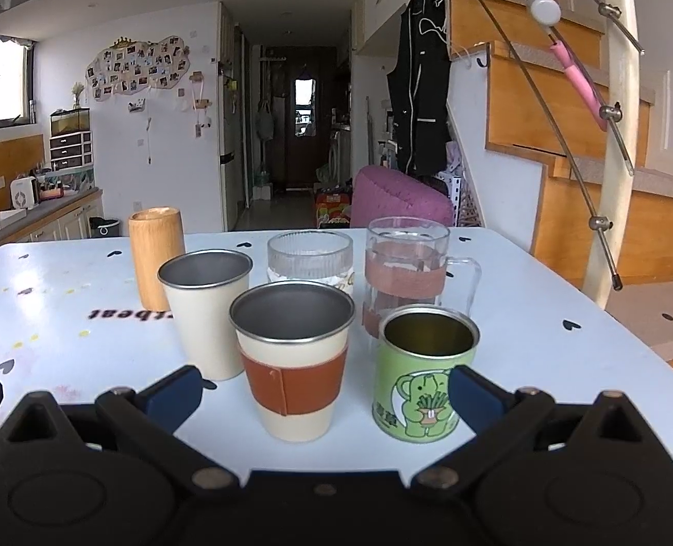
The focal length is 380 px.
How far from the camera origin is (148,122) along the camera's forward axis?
2.587 metres

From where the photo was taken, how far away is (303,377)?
0.234 meters

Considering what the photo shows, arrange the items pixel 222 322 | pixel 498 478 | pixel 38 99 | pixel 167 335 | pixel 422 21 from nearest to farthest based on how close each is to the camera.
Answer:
pixel 498 478, pixel 222 322, pixel 167 335, pixel 422 21, pixel 38 99

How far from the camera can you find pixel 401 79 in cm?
125.6

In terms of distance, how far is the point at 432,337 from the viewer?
292mm

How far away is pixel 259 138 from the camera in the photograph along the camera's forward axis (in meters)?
4.229

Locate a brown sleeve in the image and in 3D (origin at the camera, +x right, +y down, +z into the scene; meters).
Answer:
(299, 388), at (-0.024, 0.074, 0.238)

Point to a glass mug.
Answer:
(410,269)

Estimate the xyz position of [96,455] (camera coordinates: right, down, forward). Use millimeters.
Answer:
(-43, 33, 53)

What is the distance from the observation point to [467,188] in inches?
38.58

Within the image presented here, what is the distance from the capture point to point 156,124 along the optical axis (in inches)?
102.65

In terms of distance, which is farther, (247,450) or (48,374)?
(48,374)

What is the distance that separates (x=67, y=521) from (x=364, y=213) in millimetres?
1449

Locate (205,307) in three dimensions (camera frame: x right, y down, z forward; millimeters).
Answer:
(-105, 28, 294)

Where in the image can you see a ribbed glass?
(310, 257)

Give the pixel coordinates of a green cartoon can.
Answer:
[426,375]

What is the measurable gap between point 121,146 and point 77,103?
1.929ft

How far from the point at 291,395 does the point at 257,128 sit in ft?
14.382

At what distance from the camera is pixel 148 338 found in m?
0.391

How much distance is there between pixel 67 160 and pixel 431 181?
2.847m

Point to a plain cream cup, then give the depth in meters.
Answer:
(209, 311), 0.297 meters

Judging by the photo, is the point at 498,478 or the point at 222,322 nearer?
the point at 498,478
